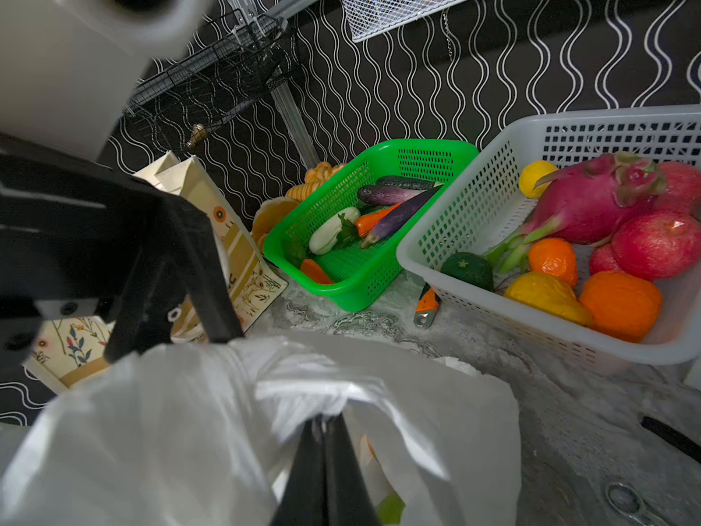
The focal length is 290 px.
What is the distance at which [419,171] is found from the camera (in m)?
0.63

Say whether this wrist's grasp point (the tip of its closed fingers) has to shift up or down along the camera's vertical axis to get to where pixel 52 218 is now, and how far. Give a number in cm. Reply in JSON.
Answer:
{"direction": "up", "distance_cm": 6.1}

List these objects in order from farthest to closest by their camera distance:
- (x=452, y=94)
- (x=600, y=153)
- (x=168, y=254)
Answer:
(x=452, y=94), (x=600, y=153), (x=168, y=254)

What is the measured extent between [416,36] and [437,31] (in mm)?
37

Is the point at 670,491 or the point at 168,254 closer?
the point at 168,254

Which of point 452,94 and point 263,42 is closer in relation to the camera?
point 452,94

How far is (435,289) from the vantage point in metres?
0.42

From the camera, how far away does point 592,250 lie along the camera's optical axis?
377mm

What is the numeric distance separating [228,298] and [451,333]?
1.182 feet

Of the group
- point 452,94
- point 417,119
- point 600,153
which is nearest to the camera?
point 600,153

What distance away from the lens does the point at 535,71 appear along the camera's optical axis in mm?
459

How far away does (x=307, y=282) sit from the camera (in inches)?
16.84

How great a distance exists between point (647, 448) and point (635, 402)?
37 millimetres

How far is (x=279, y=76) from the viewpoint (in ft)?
2.23

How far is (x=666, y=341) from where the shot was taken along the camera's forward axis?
24.4 cm

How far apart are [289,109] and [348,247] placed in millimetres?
447

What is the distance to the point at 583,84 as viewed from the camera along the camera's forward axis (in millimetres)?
438

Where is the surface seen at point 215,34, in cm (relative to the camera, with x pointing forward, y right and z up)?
(62.3, -30.5, 48.1)

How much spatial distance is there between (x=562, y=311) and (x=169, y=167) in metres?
0.55

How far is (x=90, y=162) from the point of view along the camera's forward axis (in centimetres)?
9.3

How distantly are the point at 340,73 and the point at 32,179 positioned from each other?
698 millimetres

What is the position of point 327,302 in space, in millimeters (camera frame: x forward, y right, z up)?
(525, -45, -65)

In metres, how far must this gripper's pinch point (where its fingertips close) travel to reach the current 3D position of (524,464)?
0.29

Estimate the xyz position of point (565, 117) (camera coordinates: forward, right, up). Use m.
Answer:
(0.463, 0.317, 0.203)

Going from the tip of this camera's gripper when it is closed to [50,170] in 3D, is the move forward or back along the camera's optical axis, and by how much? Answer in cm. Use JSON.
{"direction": "back", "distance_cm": 1.8}

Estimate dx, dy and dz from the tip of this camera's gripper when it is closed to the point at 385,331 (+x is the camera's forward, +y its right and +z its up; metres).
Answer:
(0.348, 0.058, -0.046)

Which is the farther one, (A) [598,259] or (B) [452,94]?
(B) [452,94]
